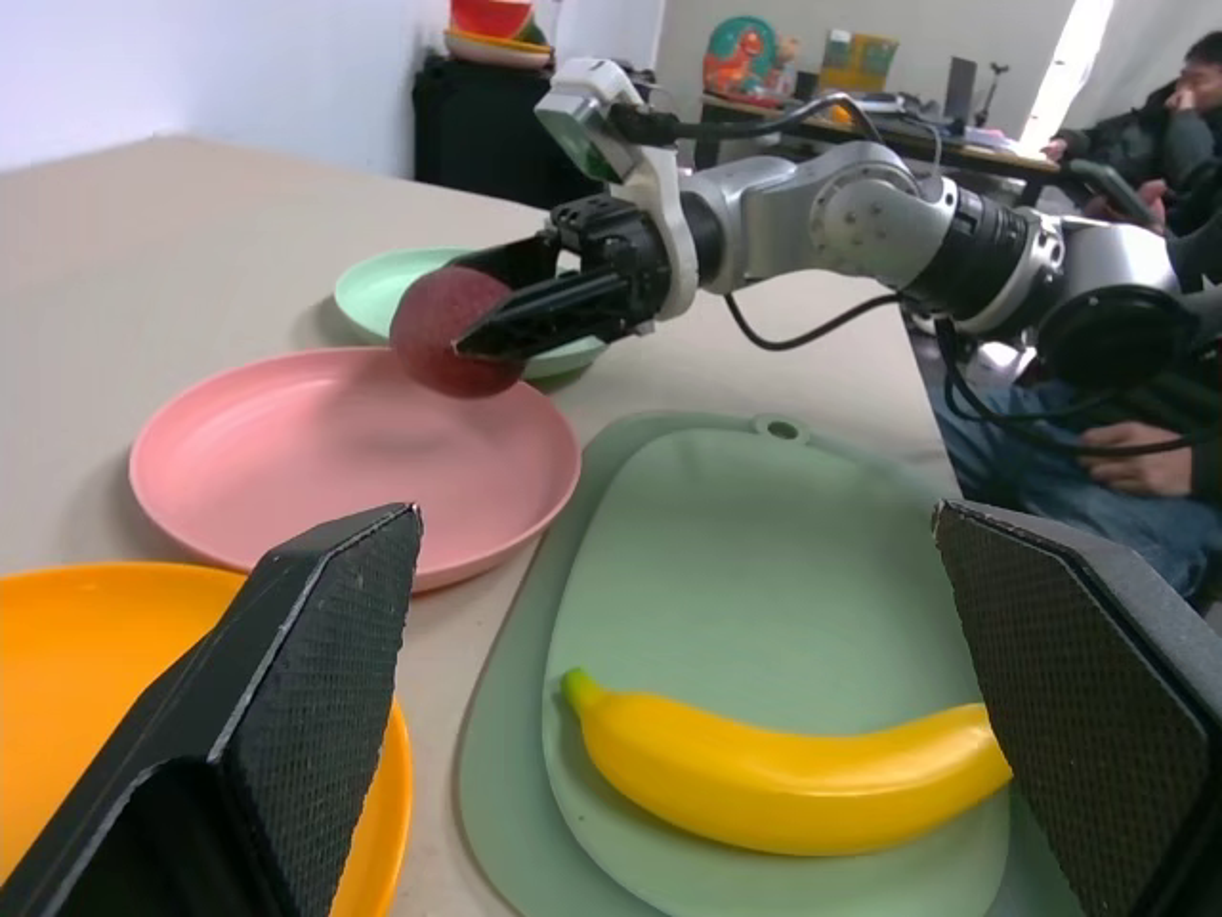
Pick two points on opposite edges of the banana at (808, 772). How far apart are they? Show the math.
True span: about 13.1 cm
Opposite edges: (588, 754), (999, 789)
Apparent span = sqrt((999 - 588)^2 + (789 - 754)^2) = 412 px
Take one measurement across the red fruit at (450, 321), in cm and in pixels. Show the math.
True span: about 6.0 cm
Opposite edges: (441, 267), (465, 399)
Apparent span = sqrt((465 - 441)^2 + (399 - 267)^2) = 134 px
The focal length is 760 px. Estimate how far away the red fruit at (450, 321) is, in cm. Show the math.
Depth = focal length * true span / apparent span = 760 * 6.0 / 134 = 34.0 cm
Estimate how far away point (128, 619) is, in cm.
25.2
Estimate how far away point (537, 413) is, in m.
0.40
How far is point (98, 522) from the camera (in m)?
0.30
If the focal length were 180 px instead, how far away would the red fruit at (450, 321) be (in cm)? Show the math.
Depth = focal length * true span / apparent span = 180 * 6.0 / 134 = 8.1 cm
